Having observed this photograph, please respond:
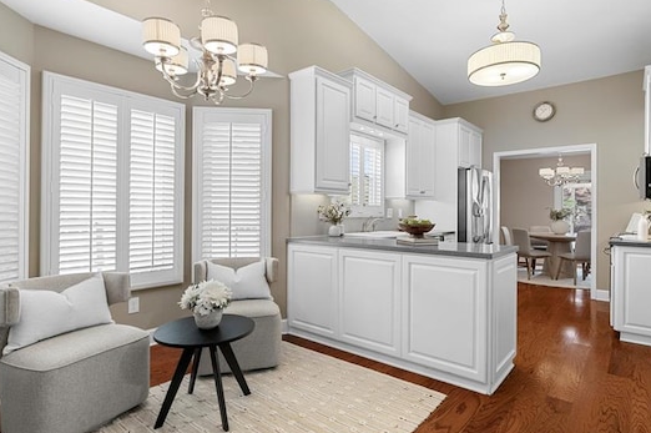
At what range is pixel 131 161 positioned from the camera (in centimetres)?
335

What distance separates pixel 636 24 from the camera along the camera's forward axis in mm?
3928

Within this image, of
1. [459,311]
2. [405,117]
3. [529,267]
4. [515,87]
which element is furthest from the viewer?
[529,267]

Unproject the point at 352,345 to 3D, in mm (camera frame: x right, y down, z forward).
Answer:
(231, 1072, 3260)

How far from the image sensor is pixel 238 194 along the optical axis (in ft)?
12.2

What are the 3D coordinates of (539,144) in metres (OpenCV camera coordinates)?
(3.15, -1.07, 5.51)

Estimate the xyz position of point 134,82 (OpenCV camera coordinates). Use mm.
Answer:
(-1628, -1144, 3396)

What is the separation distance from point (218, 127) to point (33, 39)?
143cm

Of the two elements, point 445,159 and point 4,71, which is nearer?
point 4,71

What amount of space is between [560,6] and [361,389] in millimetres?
4172

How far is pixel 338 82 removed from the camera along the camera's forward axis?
3852 mm

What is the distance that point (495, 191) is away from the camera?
6.06 m

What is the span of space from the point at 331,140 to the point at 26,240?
2515mm

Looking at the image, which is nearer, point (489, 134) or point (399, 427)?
point (399, 427)

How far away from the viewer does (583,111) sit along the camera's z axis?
16.8 feet

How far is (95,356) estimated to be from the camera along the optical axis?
2.17 meters

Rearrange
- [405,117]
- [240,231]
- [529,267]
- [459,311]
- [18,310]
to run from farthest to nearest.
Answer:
[529,267], [405,117], [240,231], [459,311], [18,310]

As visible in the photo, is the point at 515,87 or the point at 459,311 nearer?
the point at 459,311

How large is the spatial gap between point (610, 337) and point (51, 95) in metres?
5.16

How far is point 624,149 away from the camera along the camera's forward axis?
4.81m

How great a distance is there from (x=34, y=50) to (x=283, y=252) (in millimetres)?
2468

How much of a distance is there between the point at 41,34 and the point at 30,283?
183 centimetres

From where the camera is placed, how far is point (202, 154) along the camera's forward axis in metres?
3.68
